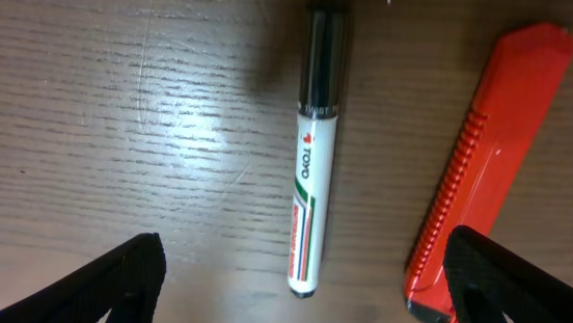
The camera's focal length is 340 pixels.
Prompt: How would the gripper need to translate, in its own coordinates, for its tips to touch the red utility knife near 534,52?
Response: Right by 7.8 centimeters / up by 5.0 centimeters / forward by 4.2 centimeters.

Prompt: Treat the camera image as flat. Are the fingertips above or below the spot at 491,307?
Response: Above.

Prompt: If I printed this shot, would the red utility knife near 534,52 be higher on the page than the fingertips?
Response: Yes.

